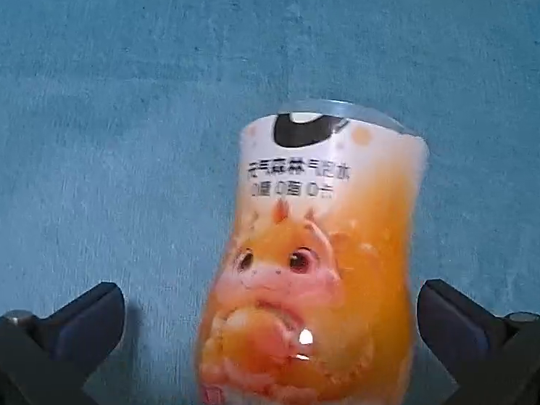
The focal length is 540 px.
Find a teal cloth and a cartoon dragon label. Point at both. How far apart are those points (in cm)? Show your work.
Teal cloth: at (33, 131), depth ≈ 19.0 cm
Cartoon dragon label: at (307, 324), depth ≈ 11.9 cm
Offset in the image plane ≈ 10.9 cm
Depth offset = 19.0 - 11.9 = 7.1 cm
Distance = √(offset in the image plane² + depth offset²) = √(10.9² + 7.1²) = 13.0 cm
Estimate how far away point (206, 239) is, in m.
0.186
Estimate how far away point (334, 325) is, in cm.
11.9
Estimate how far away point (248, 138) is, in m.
0.150
